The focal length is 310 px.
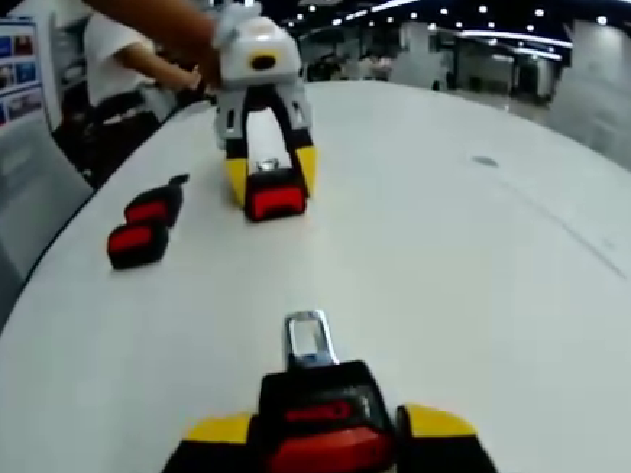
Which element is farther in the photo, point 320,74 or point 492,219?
point 320,74

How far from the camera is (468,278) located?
0.19m

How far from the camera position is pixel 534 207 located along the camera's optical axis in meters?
0.28

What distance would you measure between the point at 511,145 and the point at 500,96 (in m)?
5.54

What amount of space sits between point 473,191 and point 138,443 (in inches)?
14.21

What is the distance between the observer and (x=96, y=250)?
0.26 m

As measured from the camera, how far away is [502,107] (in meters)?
4.07

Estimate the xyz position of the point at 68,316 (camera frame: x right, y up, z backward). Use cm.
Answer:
(-20.2, -5.6, -18.2)

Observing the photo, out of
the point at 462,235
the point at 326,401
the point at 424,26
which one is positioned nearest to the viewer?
the point at 326,401

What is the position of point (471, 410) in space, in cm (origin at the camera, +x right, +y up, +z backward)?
(7.4, -7.9, -11.3)

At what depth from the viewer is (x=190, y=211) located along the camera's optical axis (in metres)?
0.30

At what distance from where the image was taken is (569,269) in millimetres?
188

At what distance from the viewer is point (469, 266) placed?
0.20 metres

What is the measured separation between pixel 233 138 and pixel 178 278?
5.73 inches

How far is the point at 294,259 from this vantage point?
0.22 metres

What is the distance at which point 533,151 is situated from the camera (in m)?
0.47

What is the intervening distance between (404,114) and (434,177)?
1.301ft

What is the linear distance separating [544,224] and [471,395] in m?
0.22

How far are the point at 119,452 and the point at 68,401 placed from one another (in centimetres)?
5.8

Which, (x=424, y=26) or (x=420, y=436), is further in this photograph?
(x=424, y=26)

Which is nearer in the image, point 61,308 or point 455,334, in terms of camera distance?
point 455,334

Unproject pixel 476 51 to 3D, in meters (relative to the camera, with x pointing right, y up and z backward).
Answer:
(2.872, 3.516, -4.264)

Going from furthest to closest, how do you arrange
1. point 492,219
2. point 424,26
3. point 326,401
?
point 424,26 → point 492,219 → point 326,401
